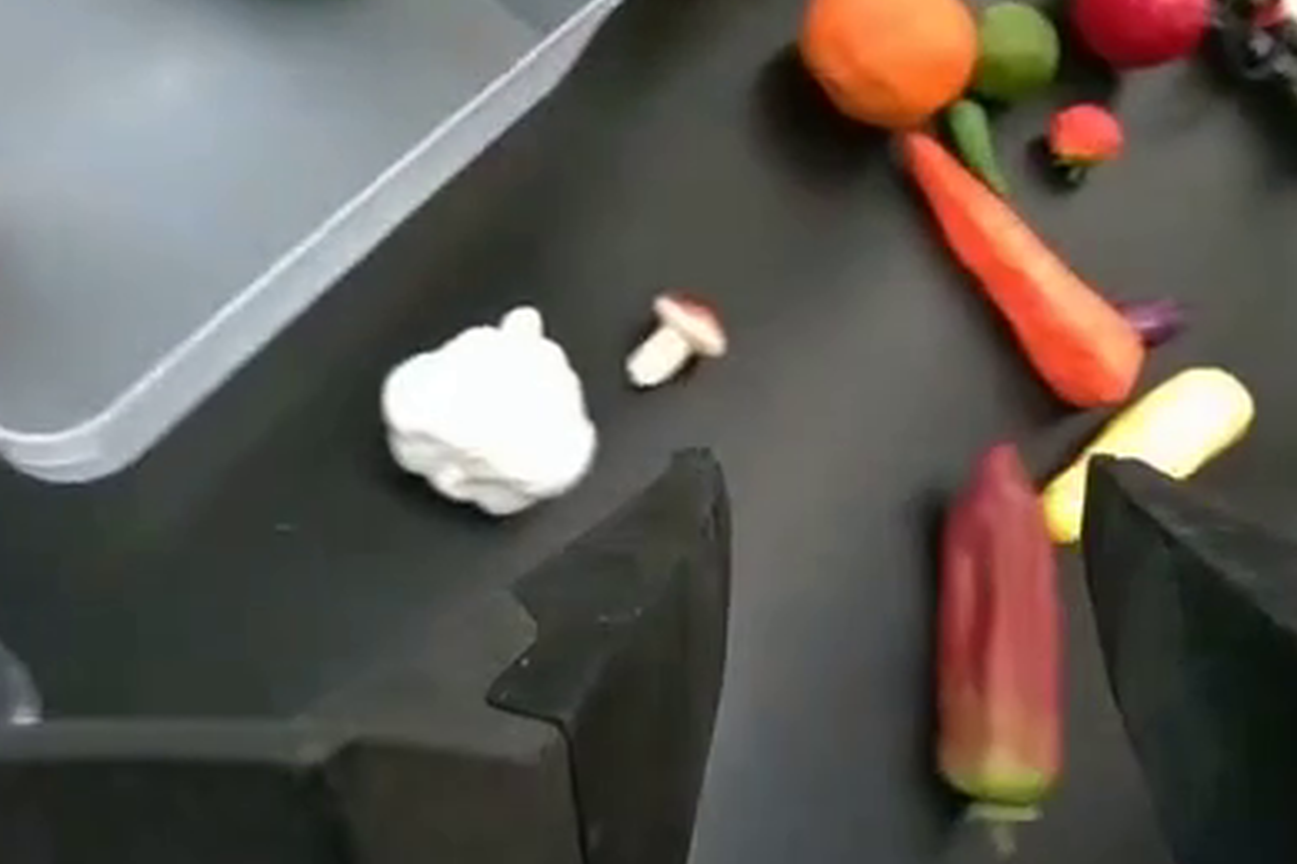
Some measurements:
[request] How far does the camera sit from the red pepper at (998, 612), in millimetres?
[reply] 382 mm
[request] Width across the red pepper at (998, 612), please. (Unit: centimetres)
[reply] 4.2 cm
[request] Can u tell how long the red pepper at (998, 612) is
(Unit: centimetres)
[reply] 13.3 cm
